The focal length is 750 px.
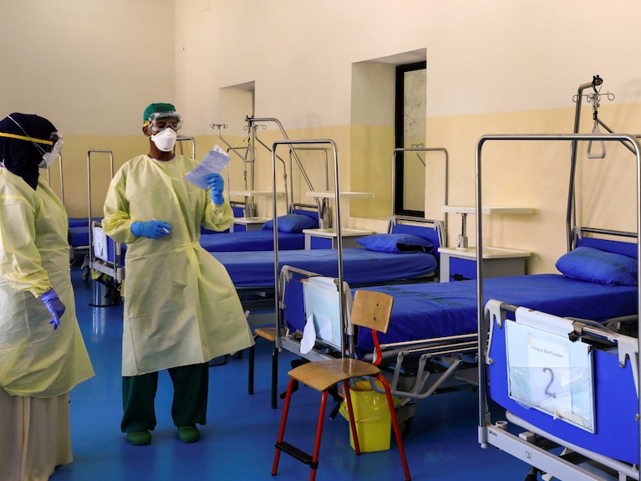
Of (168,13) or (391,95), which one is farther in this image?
(168,13)

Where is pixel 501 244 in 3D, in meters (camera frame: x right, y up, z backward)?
(1.26, -0.03, -5.26)

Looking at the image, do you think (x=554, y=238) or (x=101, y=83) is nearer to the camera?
(x=554, y=238)

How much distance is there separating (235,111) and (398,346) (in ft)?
19.4

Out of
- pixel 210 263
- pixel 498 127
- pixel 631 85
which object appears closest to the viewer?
pixel 210 263

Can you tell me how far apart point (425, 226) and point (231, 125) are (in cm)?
376

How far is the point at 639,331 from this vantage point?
180cm

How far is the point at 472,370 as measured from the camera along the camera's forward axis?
351 centimetres

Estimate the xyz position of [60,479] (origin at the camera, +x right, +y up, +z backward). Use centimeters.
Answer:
(-103, -95, -300)

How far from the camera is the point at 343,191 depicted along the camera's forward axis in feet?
21.4

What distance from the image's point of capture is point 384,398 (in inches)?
129

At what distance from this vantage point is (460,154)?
5.55 m

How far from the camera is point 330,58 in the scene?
6765mm

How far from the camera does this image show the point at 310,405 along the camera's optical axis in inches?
155

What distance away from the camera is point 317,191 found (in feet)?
23.6

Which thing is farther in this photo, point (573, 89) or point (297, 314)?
point (573, 89)

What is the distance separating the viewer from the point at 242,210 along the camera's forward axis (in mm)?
8433

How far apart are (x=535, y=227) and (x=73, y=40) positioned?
6560 millimetres

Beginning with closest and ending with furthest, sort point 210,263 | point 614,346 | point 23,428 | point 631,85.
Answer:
point 614,346 < point 23,428 < point 210,263 < point 631,85

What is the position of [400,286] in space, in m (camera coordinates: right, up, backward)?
(0.46, -0.26, -4.27)

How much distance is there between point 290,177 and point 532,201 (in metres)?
3.12

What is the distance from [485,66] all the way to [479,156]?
10.1ft

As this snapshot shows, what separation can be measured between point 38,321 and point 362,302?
4.19ft
